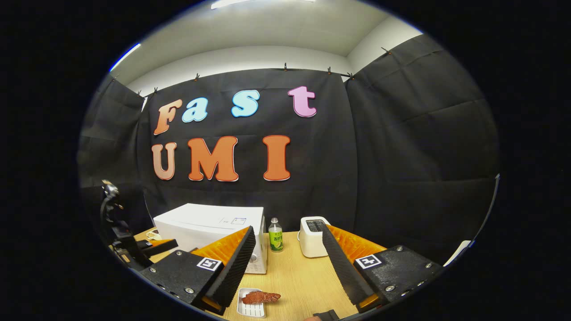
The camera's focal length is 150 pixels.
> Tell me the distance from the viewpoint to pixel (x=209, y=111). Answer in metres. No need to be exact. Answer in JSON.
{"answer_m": 0.81}
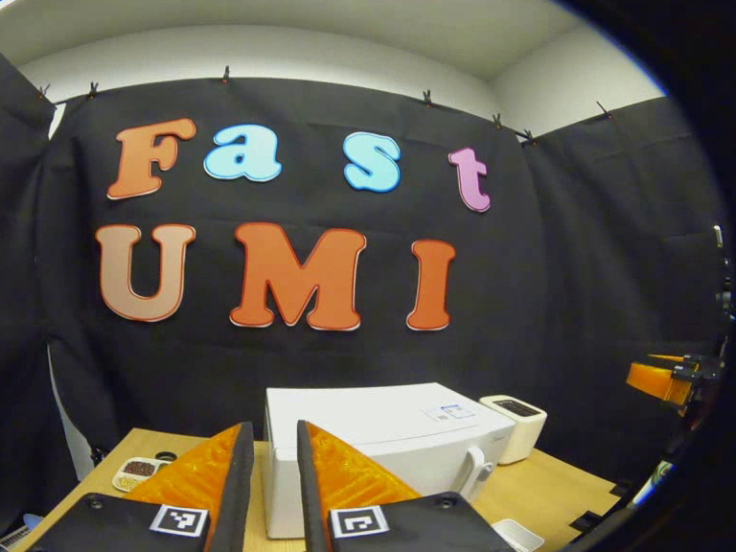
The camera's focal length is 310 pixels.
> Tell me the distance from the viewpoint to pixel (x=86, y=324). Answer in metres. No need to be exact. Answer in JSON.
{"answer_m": 0.62}
